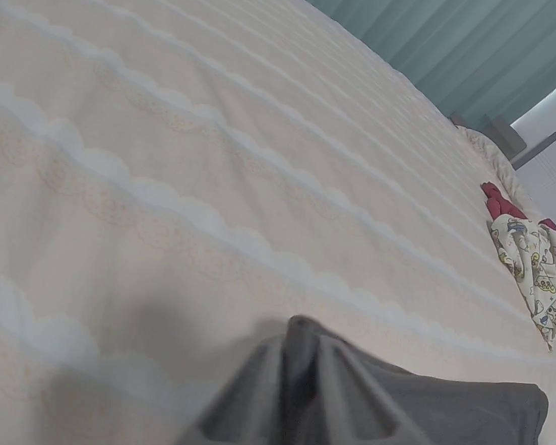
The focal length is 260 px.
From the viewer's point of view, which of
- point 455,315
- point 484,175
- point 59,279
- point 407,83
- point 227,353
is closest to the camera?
point 59,279

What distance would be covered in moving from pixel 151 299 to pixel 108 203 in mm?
48

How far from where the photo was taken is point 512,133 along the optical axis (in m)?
1.223

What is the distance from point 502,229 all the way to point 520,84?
150.9 cm

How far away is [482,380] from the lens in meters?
0.186

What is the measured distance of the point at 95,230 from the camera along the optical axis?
99 millimetres

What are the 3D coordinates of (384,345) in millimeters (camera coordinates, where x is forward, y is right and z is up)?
(151, 67, -79)

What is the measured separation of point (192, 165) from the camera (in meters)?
0.145

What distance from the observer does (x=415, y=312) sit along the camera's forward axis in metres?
0.183

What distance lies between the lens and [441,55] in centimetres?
108.3

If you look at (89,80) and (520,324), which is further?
(520,324)

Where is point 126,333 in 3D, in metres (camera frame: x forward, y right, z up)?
(0.088, -0.057, -0.042)

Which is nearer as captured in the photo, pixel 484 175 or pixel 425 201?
pixel 425 201

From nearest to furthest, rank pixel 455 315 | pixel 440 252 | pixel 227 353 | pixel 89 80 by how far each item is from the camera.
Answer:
1. pixel 227 353
2. pixel 89 80
3. pixel 455 315
4. pixel 440 252

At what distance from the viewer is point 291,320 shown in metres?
0.126

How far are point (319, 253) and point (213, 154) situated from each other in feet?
0.296

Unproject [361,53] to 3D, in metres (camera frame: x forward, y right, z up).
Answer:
(0.682, 0.250, 0.519)

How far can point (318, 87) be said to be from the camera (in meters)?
0.311

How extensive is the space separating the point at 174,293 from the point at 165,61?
0.178 meters

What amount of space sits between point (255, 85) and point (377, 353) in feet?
0.790

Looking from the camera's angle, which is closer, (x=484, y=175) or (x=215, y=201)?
(x=215, y=201)

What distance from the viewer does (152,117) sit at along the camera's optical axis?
0.476ft

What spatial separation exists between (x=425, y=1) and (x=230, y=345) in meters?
1.548
